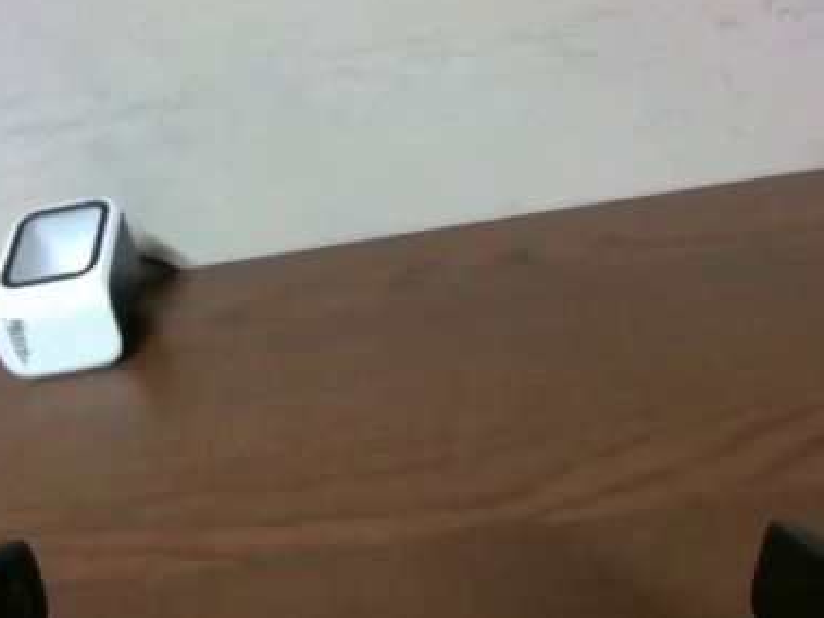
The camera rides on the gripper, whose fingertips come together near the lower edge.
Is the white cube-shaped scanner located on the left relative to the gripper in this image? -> Yes.
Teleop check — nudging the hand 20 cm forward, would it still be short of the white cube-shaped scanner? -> Yes.
